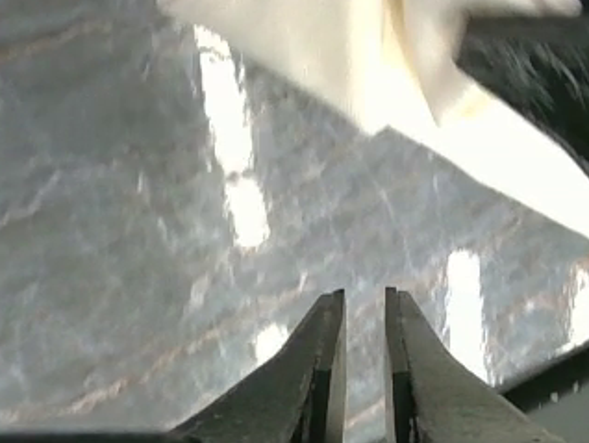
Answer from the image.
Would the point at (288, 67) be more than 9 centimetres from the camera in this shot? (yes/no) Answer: yes
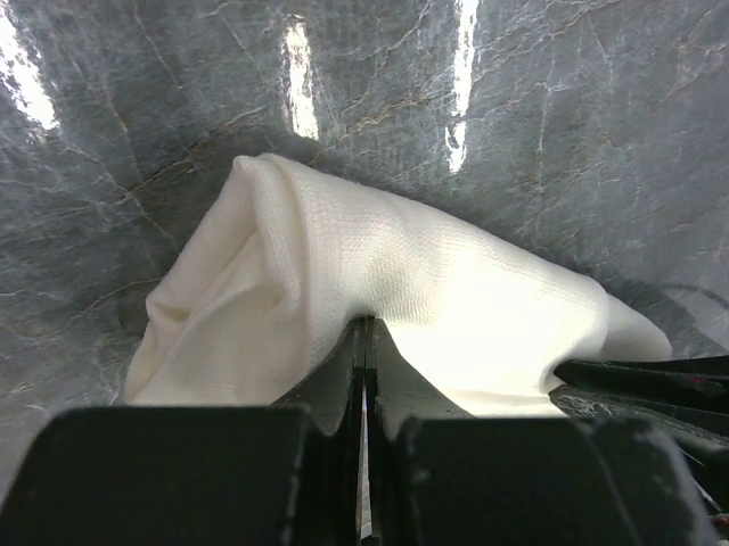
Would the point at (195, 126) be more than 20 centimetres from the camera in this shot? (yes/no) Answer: no
